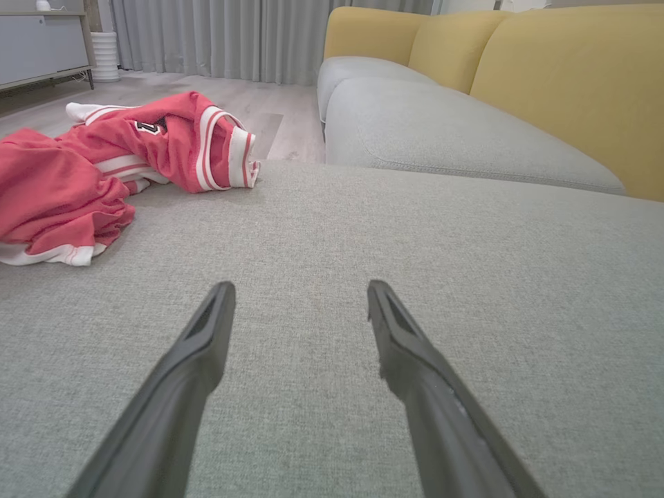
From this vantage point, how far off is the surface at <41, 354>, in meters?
0.163
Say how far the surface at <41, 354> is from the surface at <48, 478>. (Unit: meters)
0.067
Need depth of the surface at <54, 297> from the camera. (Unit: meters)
0.194
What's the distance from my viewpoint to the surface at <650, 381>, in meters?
0.204
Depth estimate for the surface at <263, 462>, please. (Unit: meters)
0.144
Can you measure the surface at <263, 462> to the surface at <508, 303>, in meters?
0.188
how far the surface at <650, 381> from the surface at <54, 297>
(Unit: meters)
0.367
